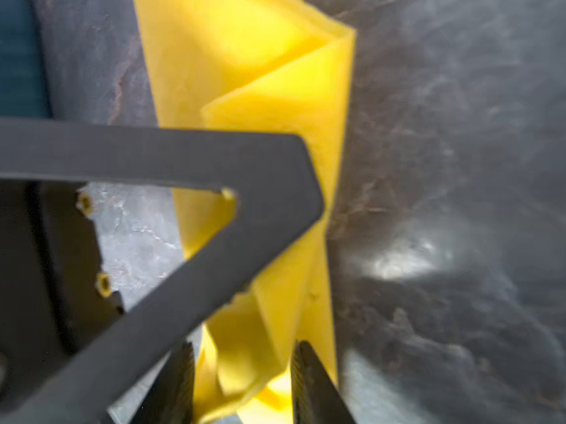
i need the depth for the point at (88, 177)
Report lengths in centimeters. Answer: 5.6 centimeters
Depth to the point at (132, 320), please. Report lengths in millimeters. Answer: 59 millimeters
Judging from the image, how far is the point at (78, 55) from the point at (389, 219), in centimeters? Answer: 20.6 centimeters
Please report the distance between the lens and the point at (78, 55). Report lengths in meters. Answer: 0.185 meters
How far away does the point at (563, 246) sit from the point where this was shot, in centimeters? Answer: 6.9 centimeters
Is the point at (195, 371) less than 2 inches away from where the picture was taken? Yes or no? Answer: no
